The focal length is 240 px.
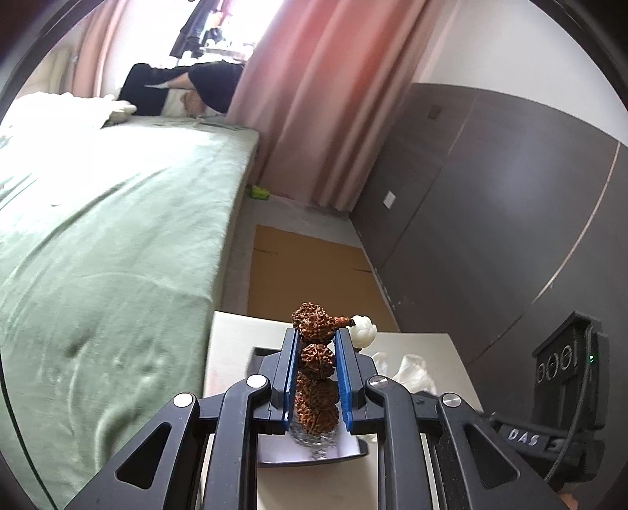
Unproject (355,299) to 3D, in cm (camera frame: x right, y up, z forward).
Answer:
(18.8, -12.7, 114.4)

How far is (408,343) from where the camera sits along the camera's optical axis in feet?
1.279

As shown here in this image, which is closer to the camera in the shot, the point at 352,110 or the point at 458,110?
the point at 458,110

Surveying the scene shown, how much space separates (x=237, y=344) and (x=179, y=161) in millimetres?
674

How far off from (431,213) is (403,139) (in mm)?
609

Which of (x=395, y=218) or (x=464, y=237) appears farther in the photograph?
(x=395, y=218)

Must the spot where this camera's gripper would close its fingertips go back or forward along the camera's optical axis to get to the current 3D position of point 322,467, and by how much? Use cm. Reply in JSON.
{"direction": "forward", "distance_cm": 6.8}

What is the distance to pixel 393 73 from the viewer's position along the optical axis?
1.096 m

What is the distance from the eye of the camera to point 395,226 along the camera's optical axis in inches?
50.03

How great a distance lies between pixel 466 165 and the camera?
0.820 m

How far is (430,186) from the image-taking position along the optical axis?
1.032 meters

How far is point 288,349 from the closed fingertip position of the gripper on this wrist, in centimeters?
2.7

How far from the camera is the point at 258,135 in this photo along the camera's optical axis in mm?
1222

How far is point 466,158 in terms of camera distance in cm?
81.7

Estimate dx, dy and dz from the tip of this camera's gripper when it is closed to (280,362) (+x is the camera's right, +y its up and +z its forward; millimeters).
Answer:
(-15, -3, -34)

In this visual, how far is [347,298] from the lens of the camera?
3.705 ft

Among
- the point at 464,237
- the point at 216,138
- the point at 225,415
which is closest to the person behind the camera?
the point at 225,415

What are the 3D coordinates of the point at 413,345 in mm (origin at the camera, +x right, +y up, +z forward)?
(172, -129, 389)

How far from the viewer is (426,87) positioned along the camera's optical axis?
1059 mm

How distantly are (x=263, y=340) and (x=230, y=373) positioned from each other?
0.066 metres

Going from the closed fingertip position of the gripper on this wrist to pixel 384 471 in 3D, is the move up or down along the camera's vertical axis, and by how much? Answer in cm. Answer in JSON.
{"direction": "down", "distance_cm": 2.2}

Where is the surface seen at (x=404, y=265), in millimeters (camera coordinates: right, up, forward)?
(443, 38, 1157)

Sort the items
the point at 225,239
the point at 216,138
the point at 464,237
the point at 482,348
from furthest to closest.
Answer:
the point at 216,138 → the point at 464,237 → the point at 482,348 → the point at 225,239

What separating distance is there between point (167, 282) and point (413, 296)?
1.006 metres

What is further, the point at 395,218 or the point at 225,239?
the point at 395,218

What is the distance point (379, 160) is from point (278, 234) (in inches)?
34.92

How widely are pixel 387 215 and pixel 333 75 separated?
0.934m
